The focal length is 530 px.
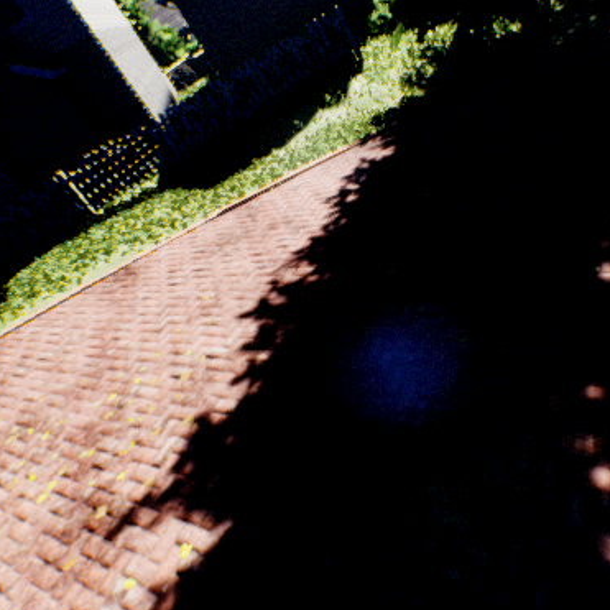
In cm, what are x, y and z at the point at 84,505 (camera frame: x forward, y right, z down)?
(531, -200, 181)

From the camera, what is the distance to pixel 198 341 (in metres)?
6.68

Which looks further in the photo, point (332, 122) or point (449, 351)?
point (332, 122)

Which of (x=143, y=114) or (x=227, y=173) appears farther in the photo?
(x=143, y=114)

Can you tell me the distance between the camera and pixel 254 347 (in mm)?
6019

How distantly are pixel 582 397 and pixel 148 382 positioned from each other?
4.70 metres

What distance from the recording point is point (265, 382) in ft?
17.9

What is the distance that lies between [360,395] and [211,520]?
5.02 ft

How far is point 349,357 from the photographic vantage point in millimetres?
5157

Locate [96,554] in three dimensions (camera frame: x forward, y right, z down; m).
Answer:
(4.75, -1.68, 2.00)

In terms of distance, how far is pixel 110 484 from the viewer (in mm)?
5358

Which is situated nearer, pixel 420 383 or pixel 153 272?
pixel 420 383

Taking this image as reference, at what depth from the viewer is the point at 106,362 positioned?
7404mm

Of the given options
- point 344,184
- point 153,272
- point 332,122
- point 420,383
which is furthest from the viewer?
point 332,122

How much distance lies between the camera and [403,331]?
510 cm

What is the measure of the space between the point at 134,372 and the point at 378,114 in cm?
755

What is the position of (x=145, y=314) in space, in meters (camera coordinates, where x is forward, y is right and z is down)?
(8.00, -2.28, 0.08)

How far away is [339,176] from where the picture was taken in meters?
9.01

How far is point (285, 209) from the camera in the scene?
29.1 feet

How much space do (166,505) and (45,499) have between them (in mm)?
1689

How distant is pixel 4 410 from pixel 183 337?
112 inches

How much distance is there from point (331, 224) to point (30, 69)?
11.1 meters

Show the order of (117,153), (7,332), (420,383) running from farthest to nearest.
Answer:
(117,153) > (7,332) > (420,383)
